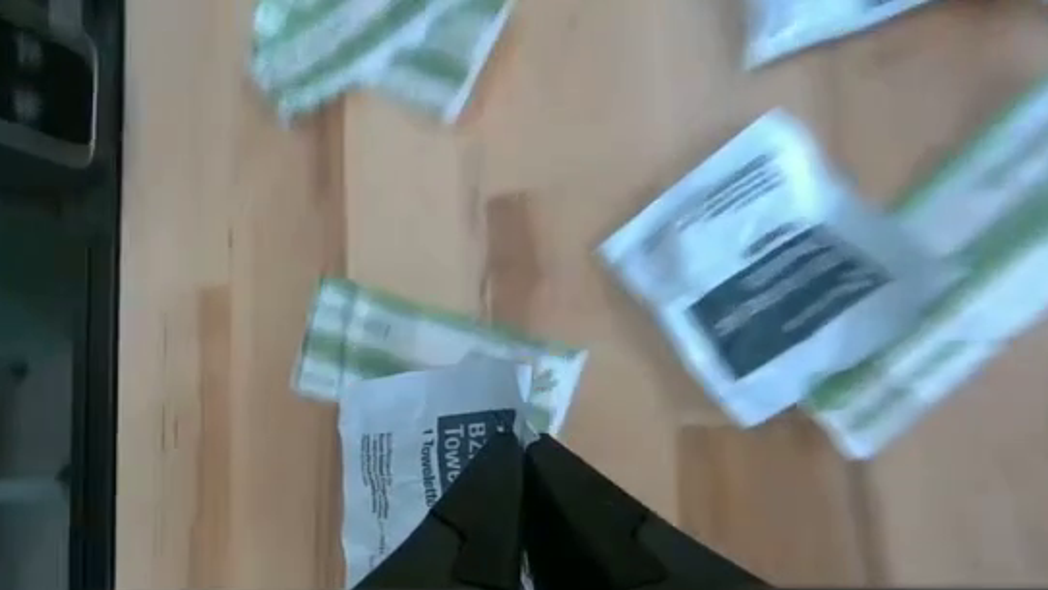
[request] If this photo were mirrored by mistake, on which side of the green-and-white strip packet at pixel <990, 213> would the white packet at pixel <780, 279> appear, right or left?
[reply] Right.
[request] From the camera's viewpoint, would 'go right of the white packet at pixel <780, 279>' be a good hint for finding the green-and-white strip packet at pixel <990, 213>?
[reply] Yes.
